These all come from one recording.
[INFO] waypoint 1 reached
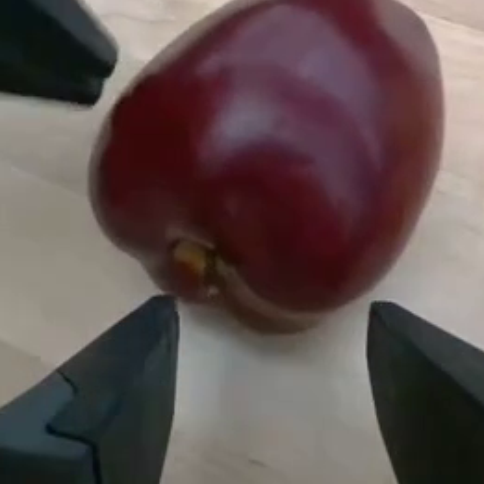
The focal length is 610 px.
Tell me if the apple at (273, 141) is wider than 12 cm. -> no
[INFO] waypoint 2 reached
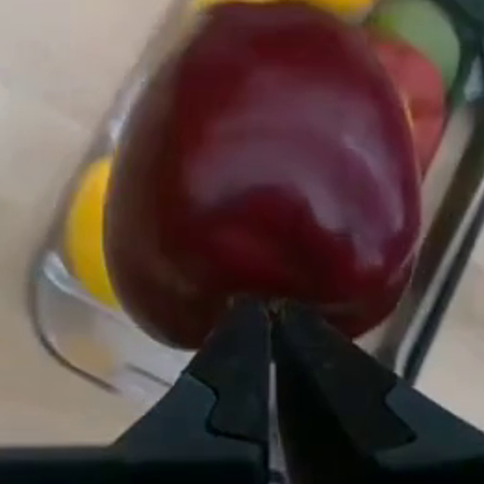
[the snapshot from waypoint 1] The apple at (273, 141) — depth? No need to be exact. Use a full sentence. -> Relative to the camera, the apple at (273, 141) sits at a depth of 11 cm.
